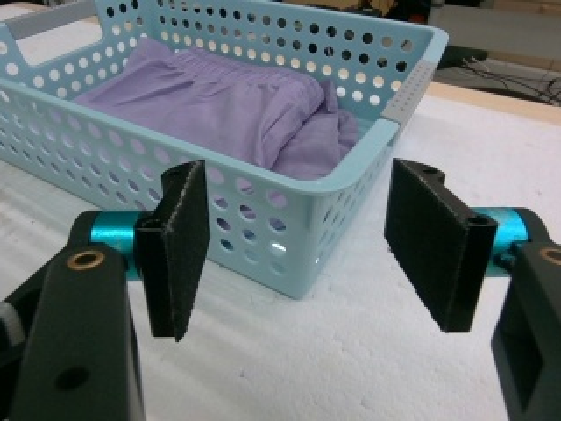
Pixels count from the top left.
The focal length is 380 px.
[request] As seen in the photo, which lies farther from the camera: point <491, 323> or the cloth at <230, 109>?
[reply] Probably the cloth at <230, 109>.
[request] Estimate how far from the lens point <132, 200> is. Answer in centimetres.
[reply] Around 21.4 centimetres.
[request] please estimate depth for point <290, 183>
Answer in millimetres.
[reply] Approximately 140 millimetres.
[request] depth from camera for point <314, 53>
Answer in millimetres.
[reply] Its depth is about 320 millimetres.
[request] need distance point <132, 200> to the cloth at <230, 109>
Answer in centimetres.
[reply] About 10.8 centimetres apart.
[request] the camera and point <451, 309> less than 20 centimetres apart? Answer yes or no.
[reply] Yes
